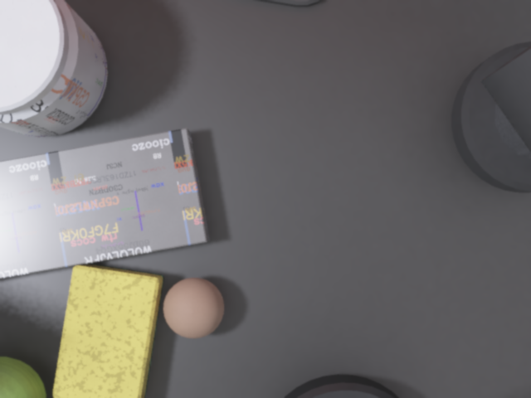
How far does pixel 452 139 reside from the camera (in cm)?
53.7

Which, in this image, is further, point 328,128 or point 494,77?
point 328,128

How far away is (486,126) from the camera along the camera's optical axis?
1.649ft

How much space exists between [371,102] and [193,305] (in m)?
0.184

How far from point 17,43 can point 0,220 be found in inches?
5.26

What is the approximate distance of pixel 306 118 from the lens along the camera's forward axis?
53.8 centimetres

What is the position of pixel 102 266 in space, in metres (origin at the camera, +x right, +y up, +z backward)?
(-0.110, -0.046, -0.527)

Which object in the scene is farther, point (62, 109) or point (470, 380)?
point (470, 380)

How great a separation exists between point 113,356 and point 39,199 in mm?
114

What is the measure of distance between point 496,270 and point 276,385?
0.170 m

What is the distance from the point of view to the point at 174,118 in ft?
1.764

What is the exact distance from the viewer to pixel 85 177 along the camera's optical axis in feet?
1.676

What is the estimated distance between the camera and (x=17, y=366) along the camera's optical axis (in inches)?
19.69

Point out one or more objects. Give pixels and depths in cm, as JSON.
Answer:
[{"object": "sponge", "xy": [108, 332], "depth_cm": 50.6}]

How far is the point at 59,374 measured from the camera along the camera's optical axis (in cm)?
50.6

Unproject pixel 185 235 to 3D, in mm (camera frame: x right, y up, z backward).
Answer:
(-52, -24, -510)

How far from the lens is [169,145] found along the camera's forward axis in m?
0.511

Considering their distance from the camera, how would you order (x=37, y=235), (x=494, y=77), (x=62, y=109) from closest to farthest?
1. (x=494, y=77)
2. (x=62, y=109)
3. (x=37, y=235)
